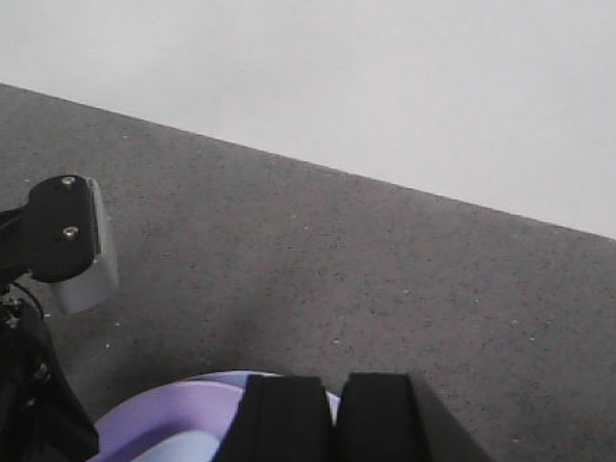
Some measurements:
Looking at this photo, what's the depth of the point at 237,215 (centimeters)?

63.6 cm

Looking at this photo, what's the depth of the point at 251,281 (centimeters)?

57.5 cm

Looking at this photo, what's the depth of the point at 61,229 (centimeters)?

28.1 cm

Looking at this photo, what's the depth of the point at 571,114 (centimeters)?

57.9 cm

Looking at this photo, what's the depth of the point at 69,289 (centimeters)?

26.7 cm

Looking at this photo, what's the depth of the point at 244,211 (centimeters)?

64.2 cm

